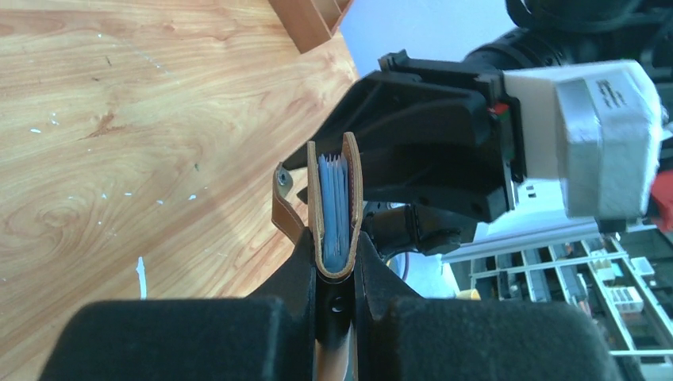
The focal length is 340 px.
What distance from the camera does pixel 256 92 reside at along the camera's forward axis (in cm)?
35.5

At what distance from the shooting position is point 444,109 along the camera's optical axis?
0.508 feet

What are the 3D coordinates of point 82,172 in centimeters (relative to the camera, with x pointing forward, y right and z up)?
(19.1, -14.7, 1.2)

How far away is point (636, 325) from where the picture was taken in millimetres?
3539

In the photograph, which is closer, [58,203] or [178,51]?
[58,203]

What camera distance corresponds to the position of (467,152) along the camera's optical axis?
0.580 ft

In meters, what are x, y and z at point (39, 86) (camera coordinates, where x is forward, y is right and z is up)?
(0.184, -0.165, 0.058)

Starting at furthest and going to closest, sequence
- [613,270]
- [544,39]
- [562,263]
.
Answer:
[562,263]
[613,270]
[544,39]

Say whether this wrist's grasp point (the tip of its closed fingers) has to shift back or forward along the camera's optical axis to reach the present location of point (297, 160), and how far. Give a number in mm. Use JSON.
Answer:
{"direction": "forward", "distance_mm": 59}

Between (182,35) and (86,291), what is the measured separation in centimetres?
21.2

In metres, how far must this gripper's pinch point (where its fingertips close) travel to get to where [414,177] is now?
0.068

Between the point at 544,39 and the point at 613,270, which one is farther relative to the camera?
the point at 613,270

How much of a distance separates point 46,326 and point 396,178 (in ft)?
0.625

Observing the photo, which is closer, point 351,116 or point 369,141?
point 369,141

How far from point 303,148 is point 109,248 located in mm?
126

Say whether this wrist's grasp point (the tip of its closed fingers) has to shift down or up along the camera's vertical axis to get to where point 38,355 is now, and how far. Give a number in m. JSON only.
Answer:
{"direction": "down", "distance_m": 0.056}

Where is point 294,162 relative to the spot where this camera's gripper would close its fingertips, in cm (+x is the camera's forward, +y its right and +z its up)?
(6.0, -2.9, 3.8)

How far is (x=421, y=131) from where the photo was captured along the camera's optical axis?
16.8 cm

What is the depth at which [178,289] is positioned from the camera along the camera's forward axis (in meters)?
0.223

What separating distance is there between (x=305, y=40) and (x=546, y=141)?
375mm

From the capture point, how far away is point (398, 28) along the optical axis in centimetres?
65.1

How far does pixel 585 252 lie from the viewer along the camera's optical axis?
14.106 feet

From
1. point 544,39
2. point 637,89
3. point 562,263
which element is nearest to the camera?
point 637,89

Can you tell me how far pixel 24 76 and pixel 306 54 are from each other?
0.348 m

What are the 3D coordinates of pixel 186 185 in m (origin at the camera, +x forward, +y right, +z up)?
(0.250, -0.114, 0.006)

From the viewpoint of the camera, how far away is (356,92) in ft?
0.730

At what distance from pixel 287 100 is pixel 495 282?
539.8 centimetres
